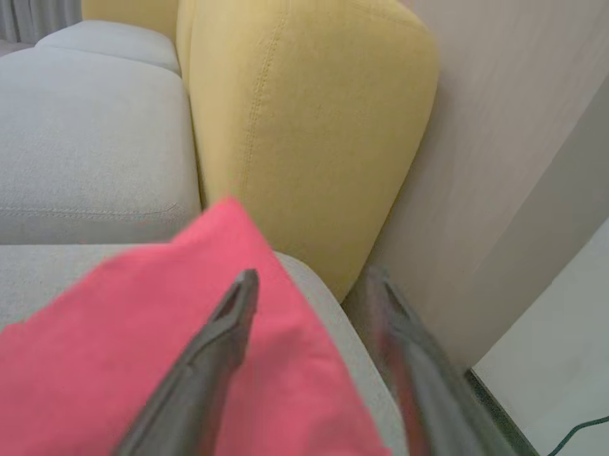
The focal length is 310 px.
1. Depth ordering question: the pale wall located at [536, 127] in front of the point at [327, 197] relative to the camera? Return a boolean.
True
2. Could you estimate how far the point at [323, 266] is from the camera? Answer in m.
0.553 m
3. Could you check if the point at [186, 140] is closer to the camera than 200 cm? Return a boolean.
True
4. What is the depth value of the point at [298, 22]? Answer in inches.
15.1 in
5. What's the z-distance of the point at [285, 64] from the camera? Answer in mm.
389 mm
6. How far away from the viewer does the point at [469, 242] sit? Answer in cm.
43.4 cm
